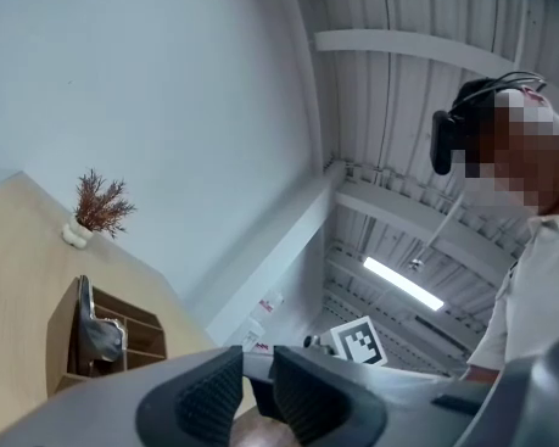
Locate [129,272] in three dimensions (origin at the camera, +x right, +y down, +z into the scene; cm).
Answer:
(-64.9, 19.0, 62.9)

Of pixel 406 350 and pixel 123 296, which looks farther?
pixel 406 350

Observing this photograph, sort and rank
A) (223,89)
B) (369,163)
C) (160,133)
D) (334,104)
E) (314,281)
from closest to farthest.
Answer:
1. (160,133)
2. (223,89)
3. (334,104)
4. (369,163)
5. (314,281)

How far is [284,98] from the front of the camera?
1289mm

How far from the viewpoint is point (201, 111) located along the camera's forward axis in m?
0.890

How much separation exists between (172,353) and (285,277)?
85.55 inches

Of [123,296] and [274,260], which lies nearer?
[123,296]

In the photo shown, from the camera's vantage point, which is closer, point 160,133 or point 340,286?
point 160,133

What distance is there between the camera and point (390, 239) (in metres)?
2.317

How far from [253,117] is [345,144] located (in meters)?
1.132

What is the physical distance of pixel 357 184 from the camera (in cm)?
203.4

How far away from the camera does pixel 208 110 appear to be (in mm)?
919

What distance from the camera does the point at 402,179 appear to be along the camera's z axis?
170.1 cm

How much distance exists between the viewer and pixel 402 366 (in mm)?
3648

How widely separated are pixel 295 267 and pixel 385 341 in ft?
12.214

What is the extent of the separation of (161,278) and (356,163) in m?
2.091

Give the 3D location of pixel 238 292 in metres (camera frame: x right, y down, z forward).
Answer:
(-0.328, 0.551, 1.365)

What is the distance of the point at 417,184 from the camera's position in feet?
5.350

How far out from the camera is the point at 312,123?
62.00 inches

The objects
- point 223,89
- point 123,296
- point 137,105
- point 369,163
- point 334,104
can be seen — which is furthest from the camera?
point 369,163

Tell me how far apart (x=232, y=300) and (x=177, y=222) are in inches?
29.15

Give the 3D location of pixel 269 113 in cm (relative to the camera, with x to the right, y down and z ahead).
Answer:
(-5.7, -78.1, 124.8)

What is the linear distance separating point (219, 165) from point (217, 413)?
120.1 centimetres
